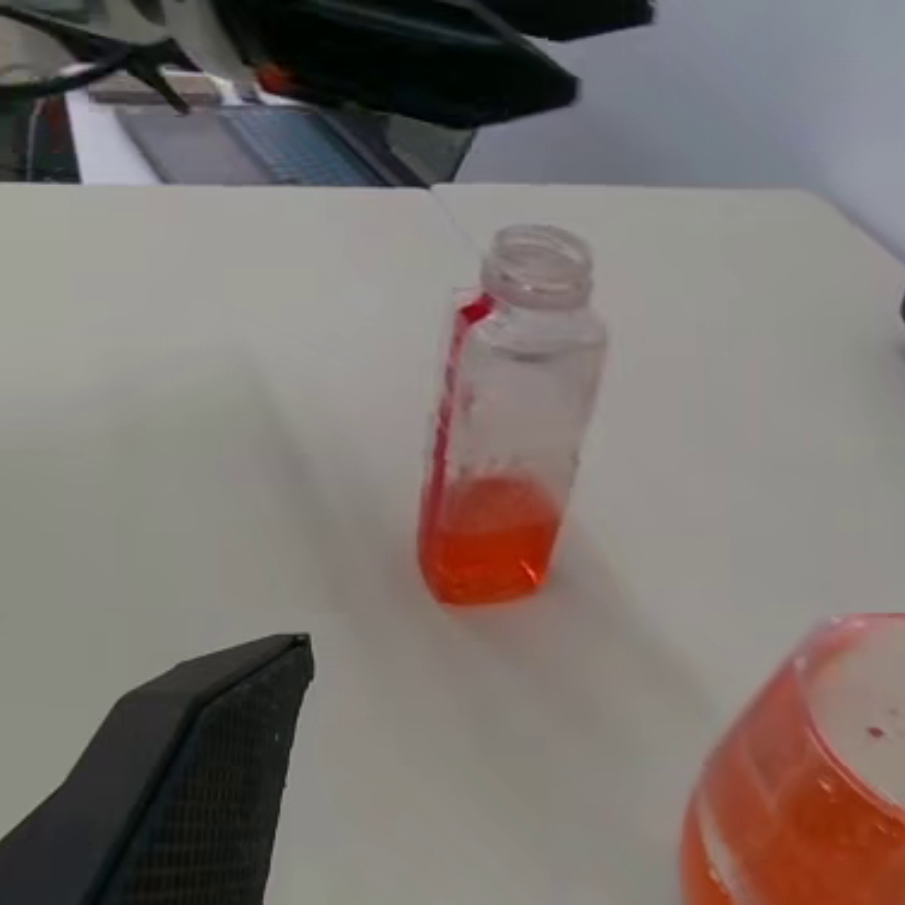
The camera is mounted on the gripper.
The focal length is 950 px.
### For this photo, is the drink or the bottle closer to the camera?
The drink is in front.

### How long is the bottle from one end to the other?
Best guess, 6.2 in.

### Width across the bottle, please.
2.2 in or so.

